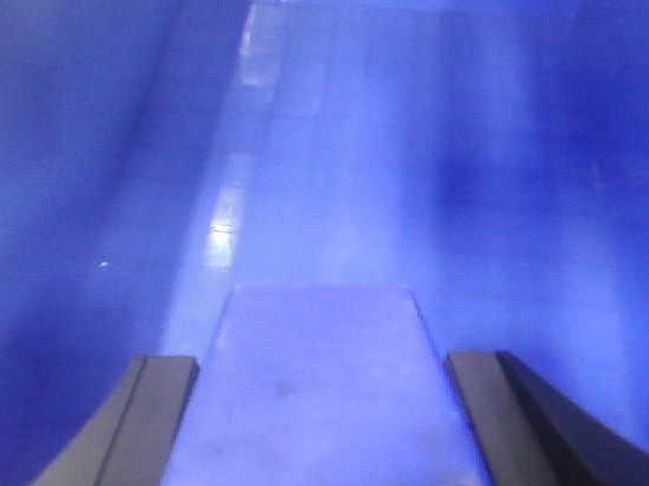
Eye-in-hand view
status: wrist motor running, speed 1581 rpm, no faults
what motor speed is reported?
1581 rpm

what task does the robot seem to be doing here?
unclear, maybe handling a flat blue-violet piece

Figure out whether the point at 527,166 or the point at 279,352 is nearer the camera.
the point at 279,352

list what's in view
two gripper fingers, flat blue-violet piece, shiny blue surface

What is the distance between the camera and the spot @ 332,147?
39.0cm

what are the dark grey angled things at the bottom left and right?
They look like the two fingers of the gripper.

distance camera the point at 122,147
37.5cm

